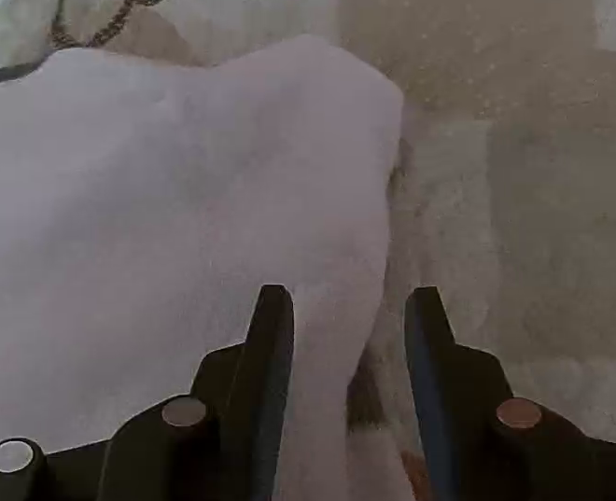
Q1. So how far away from us is pixel (573,68) in this picture? Use cm.
A1. 20.0 cm

Q2. Range to pixel (614,272)? Use cm.
A2. 17.1 cm

Q3. Tell me the distance from the viewpoint to pixel (219,428). Use cm.
A3. 9.0 cm

Q4. how about pixel (539,499), is it farther than 10 cm from the camera
(Y/N)
A4. N

